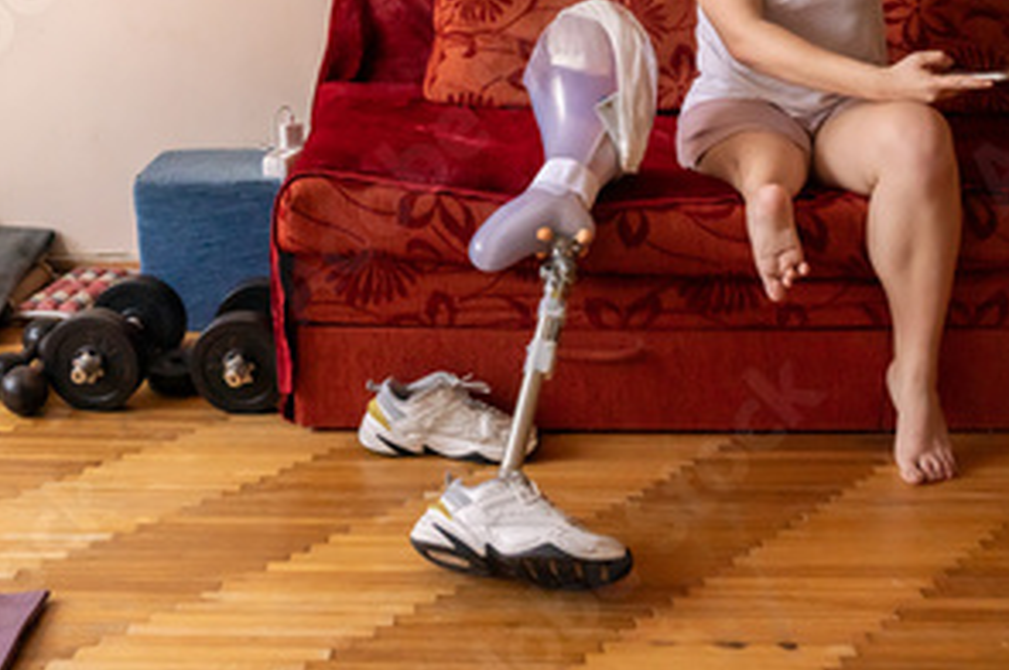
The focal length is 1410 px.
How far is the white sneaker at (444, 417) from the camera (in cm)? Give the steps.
Edge pixels: (364, 411), (511, 423)
Actual size parallel to the image plane ≈ 24.4 cm
Size in the image = √((511 - 364)² + (423 - 411)²) = 147 px
Distance = focal length × actual size / size in the image = 1410 × 24.4 / 147 = 234.0 cm
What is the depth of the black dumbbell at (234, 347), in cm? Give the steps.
Edge pixels: (245, 283), (253, 414)
Actual size parallel to the image plane ≈ 23.3 cm
Size in the image = √((253 - 245)² + (414 - 283)²) = 131 px
Distance = focal length × actual size / size in the image = 1410 × 23.3 / 131 = 250.8 cm
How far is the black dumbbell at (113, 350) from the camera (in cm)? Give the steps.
Edge pixels: (41, 342), (185, 342)
Actual size parallel to the image plane ≈ 25.6 cm
Size in the image = 185 - 41 = 144 px
Distance = focal length × actual size / size in the image = 1410 × 25.6 / 144 = 250.7 cm
